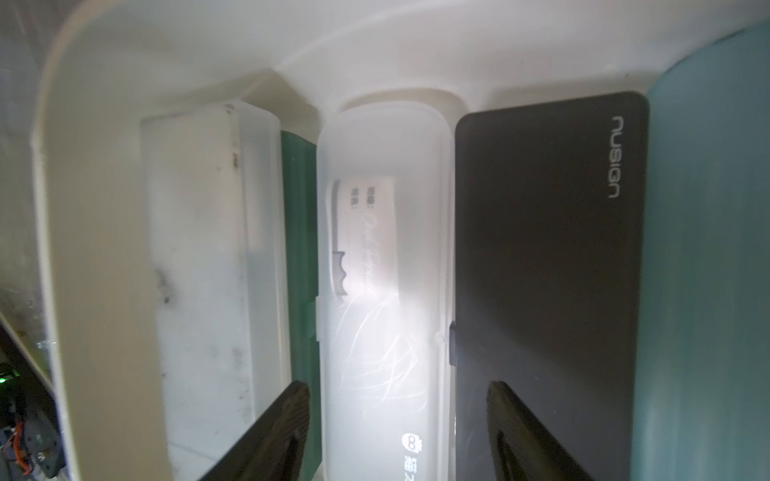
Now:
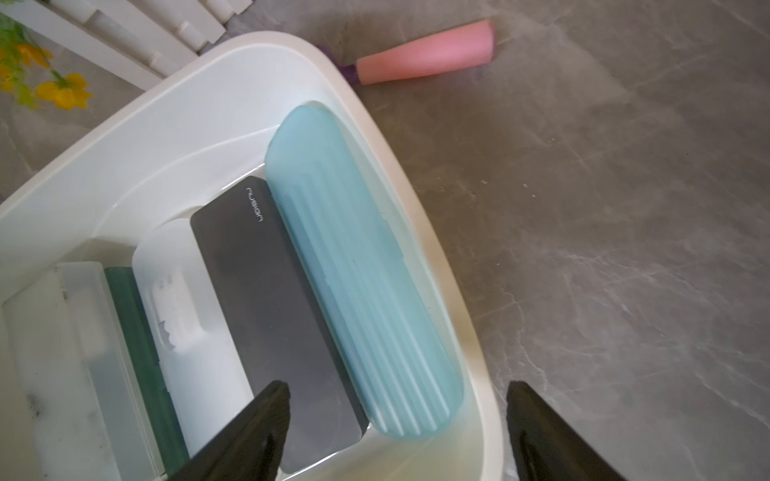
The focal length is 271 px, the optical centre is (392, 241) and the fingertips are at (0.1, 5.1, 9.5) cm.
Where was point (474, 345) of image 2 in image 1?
out of view
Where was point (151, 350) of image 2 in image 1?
[310, 276]
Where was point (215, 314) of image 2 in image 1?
[430, 286]
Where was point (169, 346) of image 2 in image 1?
[338, 290]
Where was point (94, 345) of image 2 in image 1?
[254, 240]
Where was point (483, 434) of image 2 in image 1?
out of view
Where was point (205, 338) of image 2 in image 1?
[395, 306]
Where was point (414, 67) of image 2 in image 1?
out of view
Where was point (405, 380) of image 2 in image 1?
out of view
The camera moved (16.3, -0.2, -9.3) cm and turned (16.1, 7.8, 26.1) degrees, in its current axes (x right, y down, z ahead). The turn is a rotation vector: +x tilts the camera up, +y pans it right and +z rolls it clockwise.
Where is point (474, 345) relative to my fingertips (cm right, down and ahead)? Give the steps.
In image 1: out of view, so can't triangulate
Depth ≈ 12.5 cm
Right of the camera ≈ 3.8 cm
Down from the camera ≈ 4.5 cm
From the fingertips = (right, down, depth) - fingertips = (3.8, 4.5, 12.5) - (0.1, 5.1, 9.5) = (3.7, -0.6, 3.0) cm
Is that point where the fingertips would close? no
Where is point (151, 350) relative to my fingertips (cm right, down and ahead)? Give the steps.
In image 1: (310, 276)
Lens distortion: small
Corrected for the turn = (310, 276) rotated by (-16.1, -7.8, -26.1) degrees = (305, 408)
Parallax in x = 305 - 151 = 154 px
Pixels from centre = 305 - 392 = -87 px
Depth = (focal length × move right - pixels from centre × move ahead) / parallax = (271 × 16.3 - (-87) × (-9.3)) / 154 = (4417.3 - 809.1) / 154 = 3608.2 / 154 = 23.4 cm
Right of the camera ≈ -20.9 cm
Down from the camera ≈ 8.8 cm
From the fingertips = (right, down, depth) - fingertips = (-20.9, 8.8, 23.4) - (0.1, 5.1, 9.5) = (-21.0, 3.7, 13.9) cm
Is that point where the fingertips would close? no
